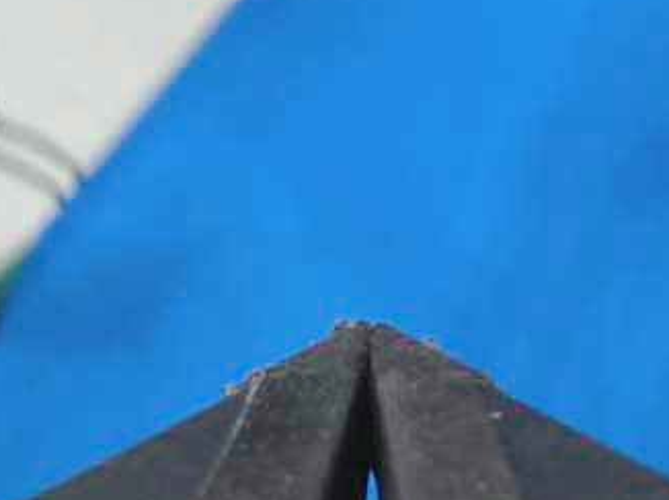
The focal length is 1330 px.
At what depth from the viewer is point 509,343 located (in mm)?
433

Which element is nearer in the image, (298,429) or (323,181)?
(298,429)

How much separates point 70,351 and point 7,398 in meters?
0.025

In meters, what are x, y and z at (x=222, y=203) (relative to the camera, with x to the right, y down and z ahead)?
(-0.039, -0.016, 0.464)

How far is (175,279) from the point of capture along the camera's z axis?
0.439 m

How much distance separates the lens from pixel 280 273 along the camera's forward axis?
0.445m

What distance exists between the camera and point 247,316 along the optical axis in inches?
16.97

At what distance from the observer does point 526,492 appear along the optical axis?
102 mm

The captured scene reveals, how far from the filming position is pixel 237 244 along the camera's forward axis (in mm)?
451

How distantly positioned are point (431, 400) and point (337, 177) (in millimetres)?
353

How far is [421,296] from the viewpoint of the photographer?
1.453 feet

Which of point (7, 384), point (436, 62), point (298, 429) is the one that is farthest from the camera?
point (436, 62)

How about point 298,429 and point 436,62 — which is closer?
point 298,429

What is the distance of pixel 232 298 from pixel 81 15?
160 mm

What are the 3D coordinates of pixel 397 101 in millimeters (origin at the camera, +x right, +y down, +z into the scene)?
(24, -56, 507)

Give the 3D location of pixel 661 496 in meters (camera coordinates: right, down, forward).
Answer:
(0.025, 0.019, 0.101)

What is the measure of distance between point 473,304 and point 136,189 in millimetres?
123

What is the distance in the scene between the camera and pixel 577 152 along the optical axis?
0.497m

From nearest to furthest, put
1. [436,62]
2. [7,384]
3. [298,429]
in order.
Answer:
[298,429] → [7,384] → [436,62]

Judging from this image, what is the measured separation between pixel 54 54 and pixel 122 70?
0.027 meters

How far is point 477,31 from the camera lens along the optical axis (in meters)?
0.540

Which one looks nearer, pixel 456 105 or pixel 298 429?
pixel 298 429

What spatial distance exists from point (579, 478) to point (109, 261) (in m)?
0.350
